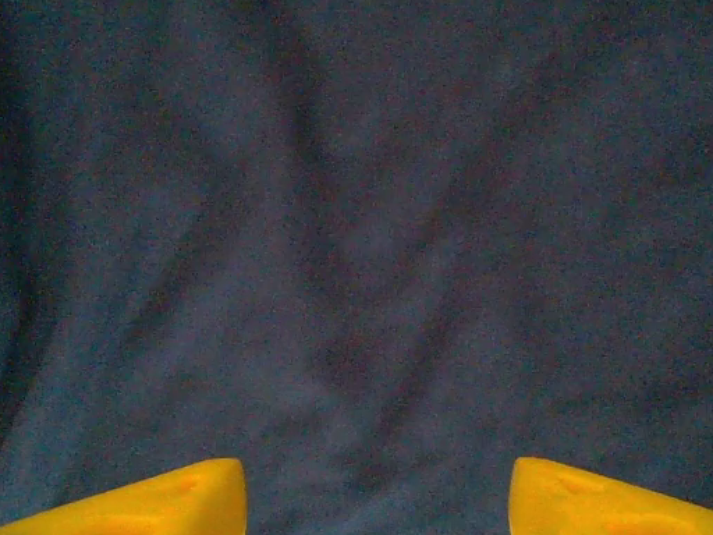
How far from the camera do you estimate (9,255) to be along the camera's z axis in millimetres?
214

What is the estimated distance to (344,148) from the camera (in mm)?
180

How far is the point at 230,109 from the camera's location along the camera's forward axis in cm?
18.5

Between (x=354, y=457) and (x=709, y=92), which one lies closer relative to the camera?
(x=709, y=92)

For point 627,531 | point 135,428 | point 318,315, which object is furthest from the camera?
point 135,428

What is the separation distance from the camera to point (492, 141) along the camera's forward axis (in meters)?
0.169

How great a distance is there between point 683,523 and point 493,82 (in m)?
0.134

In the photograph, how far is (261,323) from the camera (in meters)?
0.198

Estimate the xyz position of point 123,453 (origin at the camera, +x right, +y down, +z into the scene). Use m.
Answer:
(-0.095, 0.076, 0.222)

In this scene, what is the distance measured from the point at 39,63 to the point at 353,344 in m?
0.149

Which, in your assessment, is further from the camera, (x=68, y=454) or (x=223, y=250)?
(x=68, y=454)

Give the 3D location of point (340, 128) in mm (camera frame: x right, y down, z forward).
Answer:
(-5, -45, 179)

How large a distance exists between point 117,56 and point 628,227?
17.8 cm

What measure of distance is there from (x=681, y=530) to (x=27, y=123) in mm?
227

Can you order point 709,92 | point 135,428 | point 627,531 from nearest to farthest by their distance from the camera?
point 627,531 → point 709,92 → point 135,428

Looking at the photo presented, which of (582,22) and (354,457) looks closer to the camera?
(582,22)

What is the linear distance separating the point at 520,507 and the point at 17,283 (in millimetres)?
208

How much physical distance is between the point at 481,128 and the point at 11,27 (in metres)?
0.167

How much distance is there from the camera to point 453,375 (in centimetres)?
18.7

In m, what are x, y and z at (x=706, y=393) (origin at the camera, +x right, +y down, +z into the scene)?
(0.113, 0.041, 0.170)

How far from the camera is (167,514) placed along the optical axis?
7.1 cm

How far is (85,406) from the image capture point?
0.727 ft

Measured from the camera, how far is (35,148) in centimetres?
20.3
